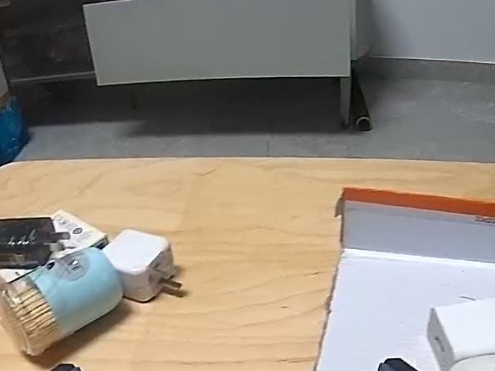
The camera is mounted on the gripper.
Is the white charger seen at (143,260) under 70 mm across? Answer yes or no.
yes
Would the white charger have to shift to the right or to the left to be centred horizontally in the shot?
right
